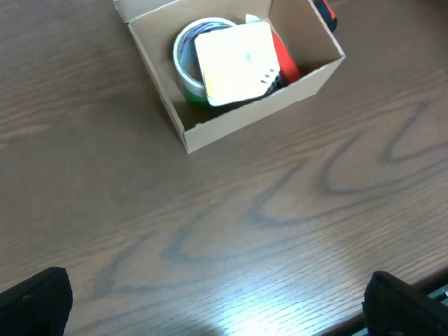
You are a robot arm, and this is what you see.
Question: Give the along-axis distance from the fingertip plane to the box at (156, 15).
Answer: 0.317 meters

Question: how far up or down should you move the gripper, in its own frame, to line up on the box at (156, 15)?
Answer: up 0.074 meters

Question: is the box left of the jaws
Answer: yes

